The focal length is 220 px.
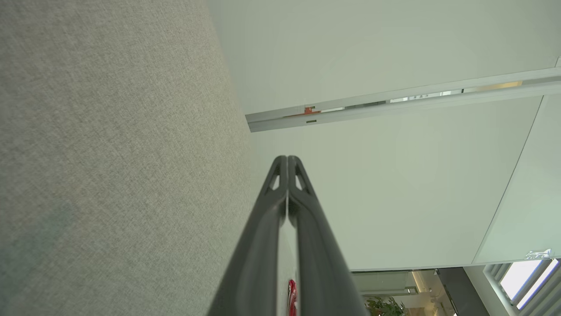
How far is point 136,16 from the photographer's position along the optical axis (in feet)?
0.603

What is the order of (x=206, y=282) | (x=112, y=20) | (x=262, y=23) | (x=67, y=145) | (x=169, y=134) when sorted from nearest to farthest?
(x=67, y=145) → (x=112, y=20) → (x=169, y=134) → (x=206, y=282) → (x=262, y=23)

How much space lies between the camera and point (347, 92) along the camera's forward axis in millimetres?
690

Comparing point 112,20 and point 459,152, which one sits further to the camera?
point 459,152

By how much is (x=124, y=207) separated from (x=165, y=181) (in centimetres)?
4.4

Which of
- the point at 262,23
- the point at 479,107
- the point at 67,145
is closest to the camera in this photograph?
the point at 67,145

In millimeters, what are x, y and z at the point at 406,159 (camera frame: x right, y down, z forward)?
(478, 38, 809)

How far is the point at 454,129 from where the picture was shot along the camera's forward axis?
72.7 centimetres

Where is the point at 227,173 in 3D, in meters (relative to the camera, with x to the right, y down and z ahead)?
(-0.079, 0.035, 0.310)

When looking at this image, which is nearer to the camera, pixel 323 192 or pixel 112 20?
pixel 112 20

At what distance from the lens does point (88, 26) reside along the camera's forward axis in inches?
5.54

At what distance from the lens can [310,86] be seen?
692 millimetres

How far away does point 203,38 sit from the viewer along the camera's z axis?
0.298 metres

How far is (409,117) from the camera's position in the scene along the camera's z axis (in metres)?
0.720

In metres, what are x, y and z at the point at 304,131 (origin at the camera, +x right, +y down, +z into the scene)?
(0.086, -0.065, 0.785)

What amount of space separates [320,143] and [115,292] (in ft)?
2.378

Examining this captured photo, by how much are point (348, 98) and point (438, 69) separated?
26.9 cm

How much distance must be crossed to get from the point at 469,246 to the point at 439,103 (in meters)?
0.862

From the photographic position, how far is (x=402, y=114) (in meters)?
0.717

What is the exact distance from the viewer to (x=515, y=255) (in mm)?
1054

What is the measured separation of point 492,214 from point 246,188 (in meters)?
1.171

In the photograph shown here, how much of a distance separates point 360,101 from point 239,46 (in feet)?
1.394
